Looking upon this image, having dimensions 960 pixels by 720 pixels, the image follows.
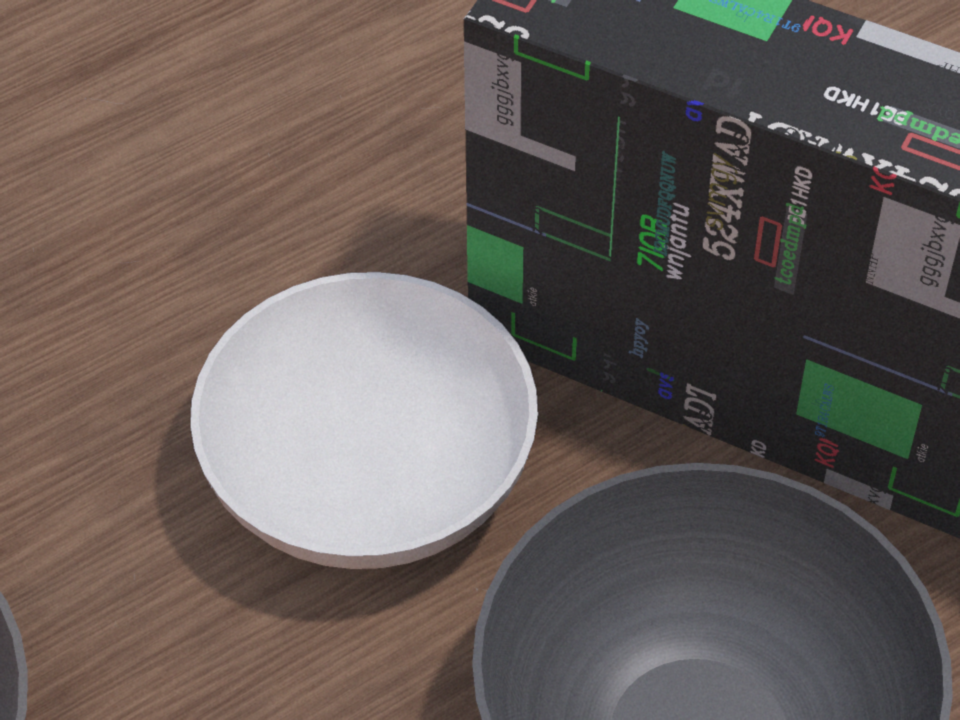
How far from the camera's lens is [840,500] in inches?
34.91

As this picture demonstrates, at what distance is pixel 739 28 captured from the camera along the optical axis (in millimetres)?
783

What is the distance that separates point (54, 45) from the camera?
3.393 ft

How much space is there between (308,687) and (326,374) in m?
0.136

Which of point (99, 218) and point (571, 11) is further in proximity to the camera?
point (99, 218)

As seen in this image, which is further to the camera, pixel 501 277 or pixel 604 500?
pixel 501 277

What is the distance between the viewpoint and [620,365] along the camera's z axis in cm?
89.7

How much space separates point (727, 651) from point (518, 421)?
0.118 metres

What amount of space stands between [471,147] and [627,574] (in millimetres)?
167

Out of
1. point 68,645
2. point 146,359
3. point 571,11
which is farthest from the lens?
point 146,359

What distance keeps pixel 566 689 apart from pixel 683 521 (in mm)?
75

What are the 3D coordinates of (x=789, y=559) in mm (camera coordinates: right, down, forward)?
(113, 73, 835)

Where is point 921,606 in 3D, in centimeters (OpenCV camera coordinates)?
(15.3, 8.5, 79.1)

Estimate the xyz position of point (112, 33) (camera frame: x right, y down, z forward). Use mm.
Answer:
(-167, -148, 1039)

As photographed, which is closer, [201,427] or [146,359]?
[201,427]

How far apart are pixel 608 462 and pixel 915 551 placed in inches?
4.84

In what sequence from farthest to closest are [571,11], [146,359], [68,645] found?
1. [146,359]
2. [68,645]
3. [571,11]

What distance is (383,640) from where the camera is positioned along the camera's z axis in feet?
2.792

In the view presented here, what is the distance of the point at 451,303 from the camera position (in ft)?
2.940

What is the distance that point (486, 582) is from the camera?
86.6 centimetres

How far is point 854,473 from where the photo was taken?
87.6 cm

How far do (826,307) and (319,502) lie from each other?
0.695ft

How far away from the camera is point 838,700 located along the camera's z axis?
822 mm
